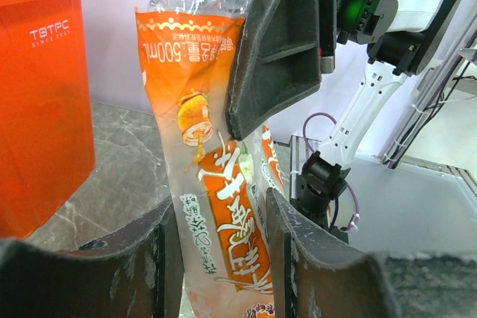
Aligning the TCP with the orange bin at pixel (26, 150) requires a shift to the left.
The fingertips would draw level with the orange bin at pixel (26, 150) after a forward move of 19.1 cm.
